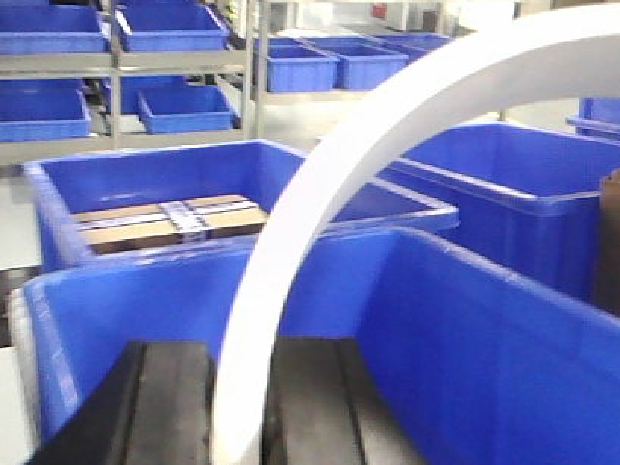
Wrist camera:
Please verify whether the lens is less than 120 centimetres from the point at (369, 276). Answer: Yes
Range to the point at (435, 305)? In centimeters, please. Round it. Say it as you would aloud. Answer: Sixty-one centimetres
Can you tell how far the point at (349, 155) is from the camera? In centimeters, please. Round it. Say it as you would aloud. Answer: Twelve centimetres
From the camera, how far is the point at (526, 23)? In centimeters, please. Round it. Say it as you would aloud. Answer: Thirteen centimetres
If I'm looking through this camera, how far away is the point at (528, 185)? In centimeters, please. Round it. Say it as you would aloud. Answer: One hundred sixteen centimetres
